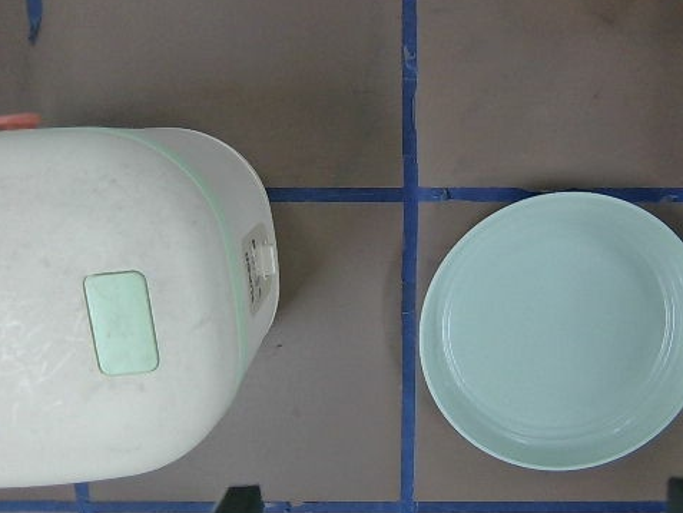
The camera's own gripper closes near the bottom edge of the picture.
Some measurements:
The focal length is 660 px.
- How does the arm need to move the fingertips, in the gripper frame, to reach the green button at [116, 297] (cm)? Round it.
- 14 centimeters left, 3 centimeters up and 12 centimeters forward
